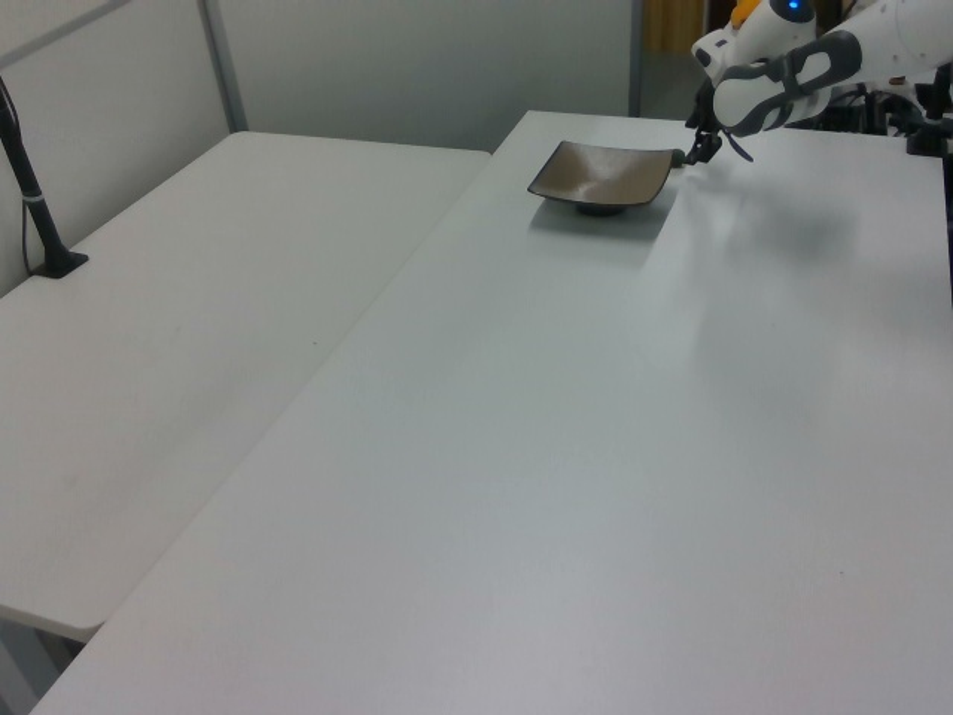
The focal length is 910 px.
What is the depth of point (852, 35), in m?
1.141
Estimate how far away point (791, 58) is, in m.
1.212
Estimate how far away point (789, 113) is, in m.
1.322
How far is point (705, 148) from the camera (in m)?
1.532
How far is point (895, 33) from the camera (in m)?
1.103
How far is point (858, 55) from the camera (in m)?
1.141
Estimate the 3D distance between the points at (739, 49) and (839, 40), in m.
0.248
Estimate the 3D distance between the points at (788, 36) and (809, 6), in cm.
5.7
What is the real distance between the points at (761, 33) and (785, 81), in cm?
14.5
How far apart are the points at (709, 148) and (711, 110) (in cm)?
6.5
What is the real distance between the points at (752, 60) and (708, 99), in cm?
13.1
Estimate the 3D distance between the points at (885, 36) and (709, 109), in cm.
40.3
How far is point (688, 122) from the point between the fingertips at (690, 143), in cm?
4.0
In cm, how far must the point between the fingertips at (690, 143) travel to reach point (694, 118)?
4.5
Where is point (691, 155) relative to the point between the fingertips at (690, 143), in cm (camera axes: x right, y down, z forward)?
-0.6, 3.0, -3.8
